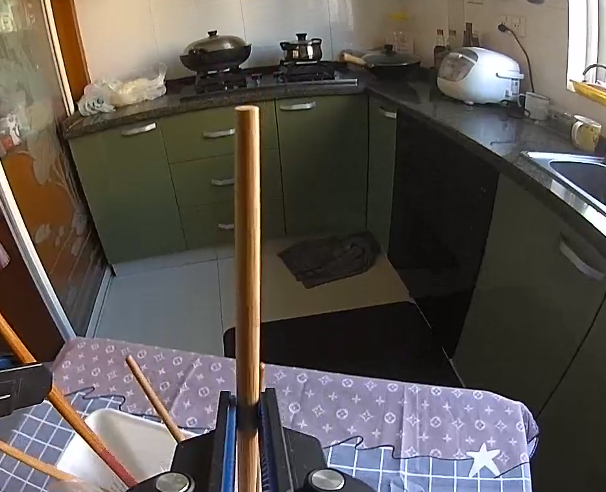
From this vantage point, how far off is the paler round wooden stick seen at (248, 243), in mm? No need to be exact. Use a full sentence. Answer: Measured from the camera, the paler round wooden stick seen at (248, 243) is 98 millimeters away.
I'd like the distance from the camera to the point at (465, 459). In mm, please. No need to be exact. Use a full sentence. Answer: Seen from the camera, the point at (465, 459) lies at a depth of 339 millimeters.
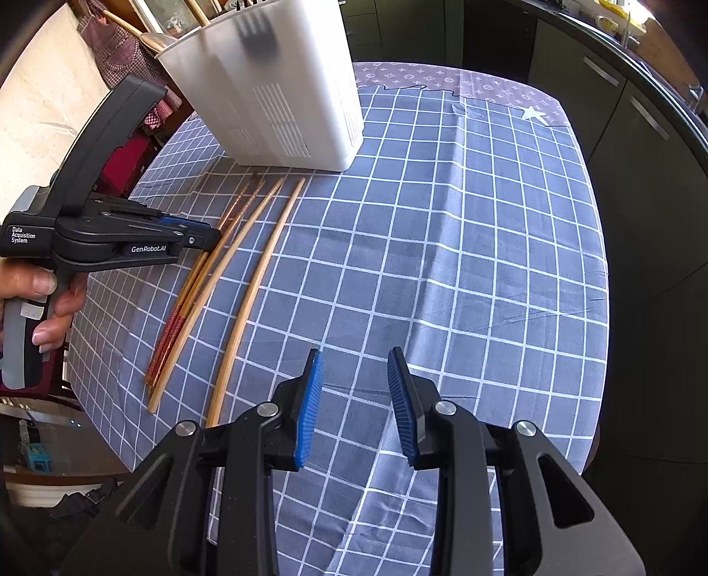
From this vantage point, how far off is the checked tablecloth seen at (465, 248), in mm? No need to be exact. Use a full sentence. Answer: Measured from the camera, the checked tablecloth seen at (465, 248) is 176 millimeters away.
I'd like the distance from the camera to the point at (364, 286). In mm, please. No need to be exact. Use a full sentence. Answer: Seen from the camera, the point at (364, 286) lies at a depth of 180 millimeters.
